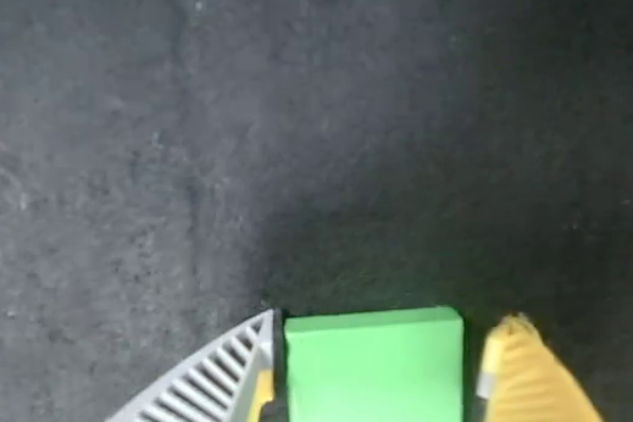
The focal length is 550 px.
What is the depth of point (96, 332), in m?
0.137
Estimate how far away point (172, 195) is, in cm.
12.7
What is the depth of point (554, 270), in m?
0.130
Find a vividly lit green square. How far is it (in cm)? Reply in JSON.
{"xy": [375, 395], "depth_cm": 12.7}
